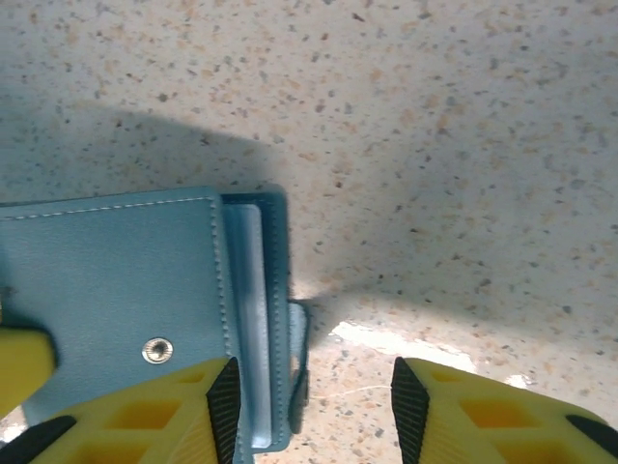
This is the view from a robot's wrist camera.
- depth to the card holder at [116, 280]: 5 inches
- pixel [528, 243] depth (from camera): 5 inches
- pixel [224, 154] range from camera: 6 inches
